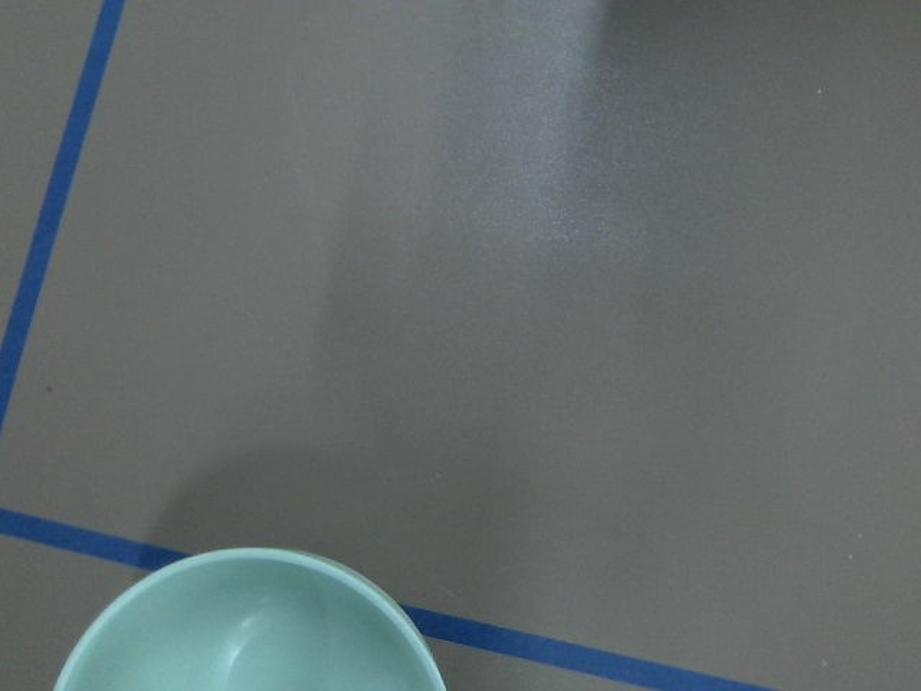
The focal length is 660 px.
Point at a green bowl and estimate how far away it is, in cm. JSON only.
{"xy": [228, 619], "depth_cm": 25.7}
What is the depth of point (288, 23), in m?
0.292
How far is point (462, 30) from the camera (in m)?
0.289
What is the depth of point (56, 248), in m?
0.286
